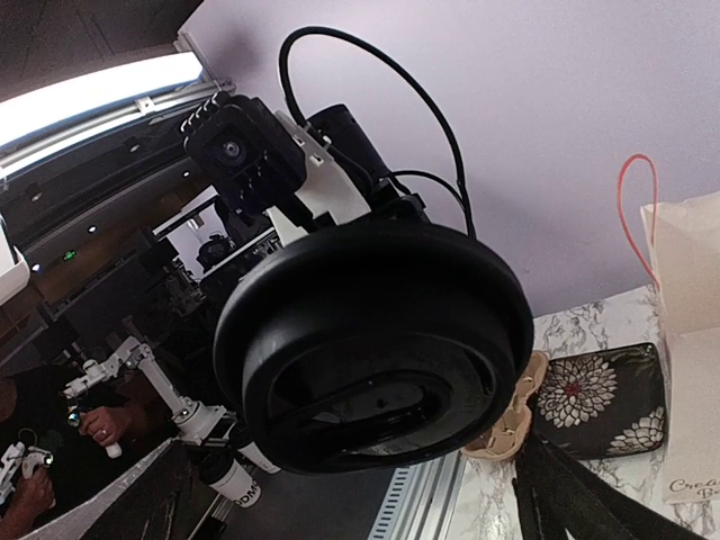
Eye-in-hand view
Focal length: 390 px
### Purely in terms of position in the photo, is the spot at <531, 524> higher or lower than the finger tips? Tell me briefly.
In the photo, the spot at <531, 524> appears lower than the finger tips.

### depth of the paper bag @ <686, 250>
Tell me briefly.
Close to 32 cm.

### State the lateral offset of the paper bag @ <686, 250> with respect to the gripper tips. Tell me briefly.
For the paper bag @ <686, 250>: 37 cm to the right.

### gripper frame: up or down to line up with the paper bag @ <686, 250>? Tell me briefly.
Move the gripper down.

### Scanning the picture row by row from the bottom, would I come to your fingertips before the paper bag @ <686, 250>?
Yes.

